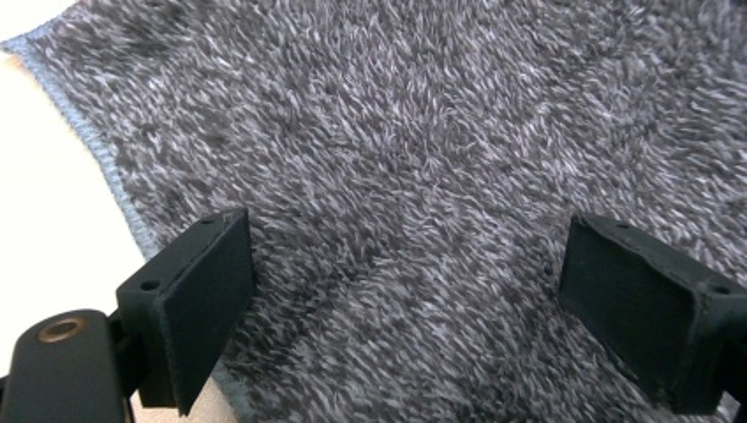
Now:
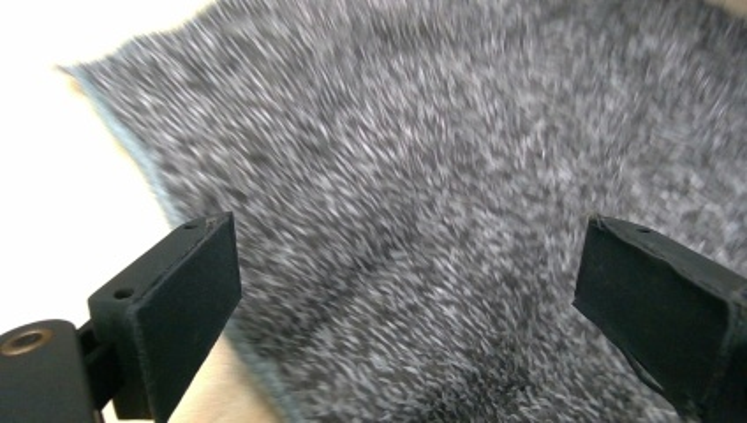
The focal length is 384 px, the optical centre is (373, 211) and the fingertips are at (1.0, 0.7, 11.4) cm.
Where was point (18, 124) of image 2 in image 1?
out of view
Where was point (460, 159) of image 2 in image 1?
[453, 147]
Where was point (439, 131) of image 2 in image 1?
[430, 110]
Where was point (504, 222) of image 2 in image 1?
[503, 224]
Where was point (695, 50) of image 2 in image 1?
out of view
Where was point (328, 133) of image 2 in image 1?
[299, 102]
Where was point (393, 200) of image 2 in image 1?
[375, 198]
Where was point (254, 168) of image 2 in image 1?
[213, 151]
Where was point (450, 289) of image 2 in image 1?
[440, 305]
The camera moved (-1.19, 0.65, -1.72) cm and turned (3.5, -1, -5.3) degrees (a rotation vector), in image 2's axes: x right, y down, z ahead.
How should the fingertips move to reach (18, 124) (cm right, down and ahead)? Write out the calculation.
In image 1: out of view, so can't triangulate
Estimated depth ≈ 13.7 cm
Right of the camera ≈ -12.8 cm
Down from the camera ≈ -3.2 cm
From the fingertips = (right, down, depth) − fingertips = (-12.8, -3.2, 13.7) − (1.0, 0.7, 11.4) = (-13.8, -3.9, 2.3) cm
Would the fingertips close on that exact spot? no
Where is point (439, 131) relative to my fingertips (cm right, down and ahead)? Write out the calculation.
In image 1: (430, 110)
Lens distortion: small
Without the rotation = (430, 110) rotated by (-3.5, 1, 5.3) degrees = (444, 140)
Parallax in y = 140 − 131 = 9 px, too small to triangulate
Estimated depth ≈ 14.5 cm
Right of the camera = (x − centre x) × depth / focal length = (439 − 373) × 14.5 / 384 = 2.5 cm
Down from the camera = (y − centre y) × depth / focal length = (131 − 211) × 14.5 / 384 = -3.0 cm
From the fingertips = (right, down, depth) − fingertips = (2.5, -3.0, 14.5) − (1.0, 0.7, 11.4) = (1.5, -3.7, 3.1) cm
Would the fingertips close on that exact spot? no
